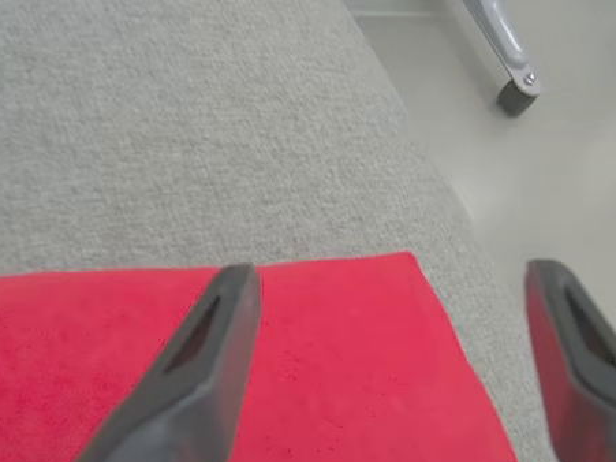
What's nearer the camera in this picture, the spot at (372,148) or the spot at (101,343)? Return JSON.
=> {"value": "spot at (101,343)"}
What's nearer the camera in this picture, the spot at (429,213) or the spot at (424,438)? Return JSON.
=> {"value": "spot at (424,438)"}
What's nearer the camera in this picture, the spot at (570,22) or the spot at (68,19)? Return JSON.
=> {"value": "spot at (68,19)"}
